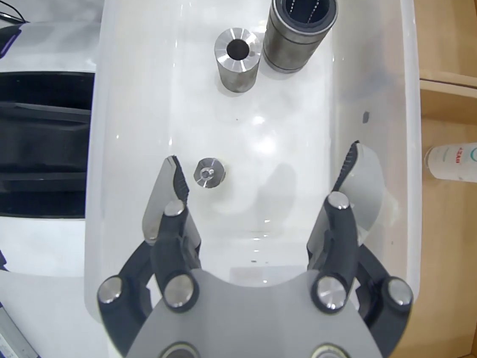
The small hexagonal steel fitting seen at (209, 174) is at a depth of 0.163 m.
A grasp on the small hexagonal steel fitting seen at (209, 174) requires a jaw opening of about 0.024 m.
